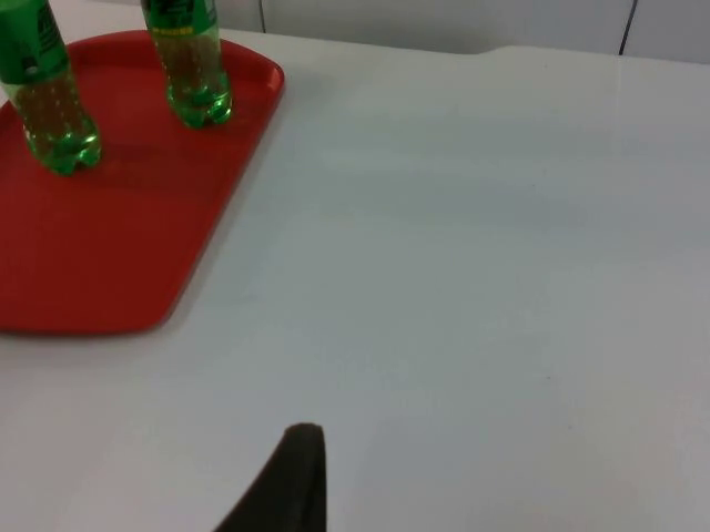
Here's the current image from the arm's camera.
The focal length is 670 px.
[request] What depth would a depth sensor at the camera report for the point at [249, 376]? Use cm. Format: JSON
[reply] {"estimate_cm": 46.6}
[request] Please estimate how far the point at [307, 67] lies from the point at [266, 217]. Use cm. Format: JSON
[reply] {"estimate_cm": 23.3}
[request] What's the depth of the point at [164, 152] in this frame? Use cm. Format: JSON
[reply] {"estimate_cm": 62.8}
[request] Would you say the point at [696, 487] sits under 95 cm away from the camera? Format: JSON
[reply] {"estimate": true}
